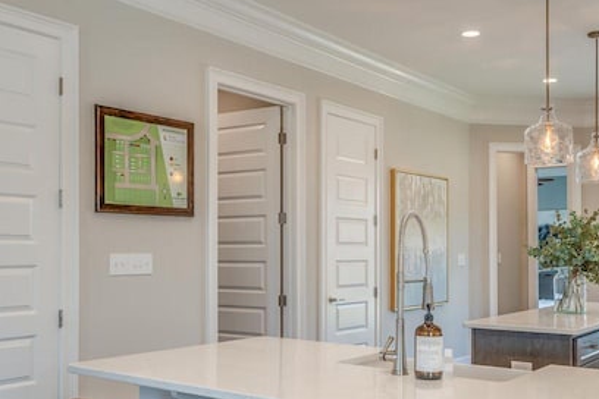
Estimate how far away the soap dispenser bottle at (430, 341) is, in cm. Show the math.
Edge pixels: (429, 303), (428, 380)
Actual size ~ 22.8 cm
Apparent size = sqrt((429 - 428)**2 + (380 - 303)**2) = 77 px
Focal length ~ 670 px
Distance = focal length * actual size / apparent size = 670 * 22.8 / 77 = 198.4 cm
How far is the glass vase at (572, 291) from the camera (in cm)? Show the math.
Edge pixels: (576, 269), (565, 313)
Actual size ~ 28.5 cm
Apparent size = sqrt((576 - 565)**2 + (313 - 269)**2) = 45 px
Distance = focal length * actual size / apparent size = 670 * 28.5 / 45 = 424.3 cm
